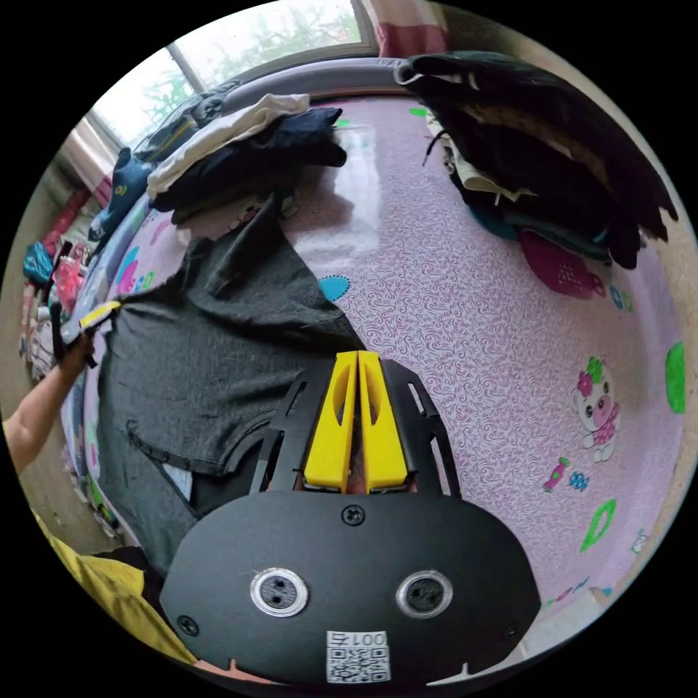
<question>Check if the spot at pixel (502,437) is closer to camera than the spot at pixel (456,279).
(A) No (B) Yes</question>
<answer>(B)</answer>
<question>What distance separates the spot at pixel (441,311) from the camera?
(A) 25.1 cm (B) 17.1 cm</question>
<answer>(B)</answer>
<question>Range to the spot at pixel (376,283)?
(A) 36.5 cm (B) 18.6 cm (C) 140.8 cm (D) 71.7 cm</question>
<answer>(B)</answer>
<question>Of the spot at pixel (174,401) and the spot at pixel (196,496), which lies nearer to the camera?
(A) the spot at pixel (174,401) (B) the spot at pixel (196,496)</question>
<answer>(B)</answer>
